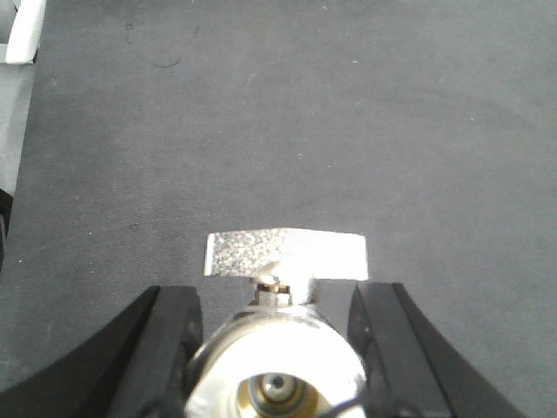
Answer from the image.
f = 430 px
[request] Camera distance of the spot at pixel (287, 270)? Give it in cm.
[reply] 11.5
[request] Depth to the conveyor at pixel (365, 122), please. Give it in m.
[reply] 0.537
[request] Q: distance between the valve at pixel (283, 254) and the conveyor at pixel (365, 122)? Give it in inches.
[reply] 17.6
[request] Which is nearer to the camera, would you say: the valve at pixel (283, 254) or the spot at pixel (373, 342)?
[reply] spot at pixel (373, 342)
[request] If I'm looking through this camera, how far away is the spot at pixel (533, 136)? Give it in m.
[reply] 0.530
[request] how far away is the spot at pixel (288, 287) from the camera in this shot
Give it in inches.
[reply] 4.4
